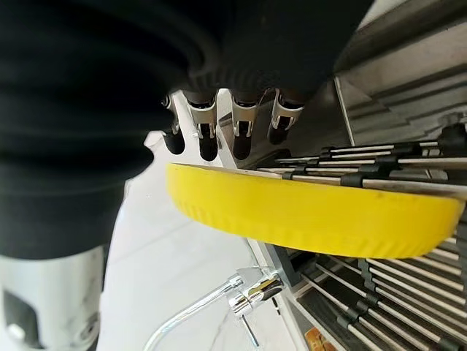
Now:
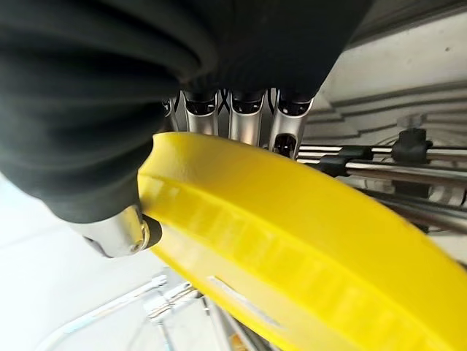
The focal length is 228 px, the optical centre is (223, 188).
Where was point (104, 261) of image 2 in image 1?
[192, 264]
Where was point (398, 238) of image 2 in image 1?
[421, 223]
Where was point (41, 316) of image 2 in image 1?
[151, 312]
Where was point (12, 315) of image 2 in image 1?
[131, 311]
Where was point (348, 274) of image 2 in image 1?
[388, 248]
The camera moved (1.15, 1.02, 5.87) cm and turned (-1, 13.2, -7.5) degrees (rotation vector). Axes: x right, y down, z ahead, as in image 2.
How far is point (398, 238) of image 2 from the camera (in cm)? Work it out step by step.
Match in image 1: (421, 223)
Lens distortion: small
Without the rotation = (421, 223) rotated by (1, -13.2, 7.5) degrees = (338, 233)
Shift in x = 338 − 398 = -60 px
Pixels from centre = 338 − 223 = 115 px
Depth = (focal length × move right − pixels from centre × move ahead) / shift = (228 × 1.15 − 115 × 5.87) / (-60) = (262.2 − 675.05) / (-60) = -412.85 / (-60) = 6.9 cm
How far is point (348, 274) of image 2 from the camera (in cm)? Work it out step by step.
Match in image 1: (388, 248)
Lens distortion: small
Without the rotation = (388, 248) rotated by (1, -13.2, 7.5) degrees = (310, 252)
Shift in x = 310 − 348 = -38 px
Pixels from centre = 310 − 223 = 87 px
Depth = (focal length × move right − pixels from centre × move ahead) / shift = (228 × 1.15 − 87 × 5.87) / (-38) = (262.2 − 510.69) / (-38) = -248.49 / (-38) = 6.5 cm
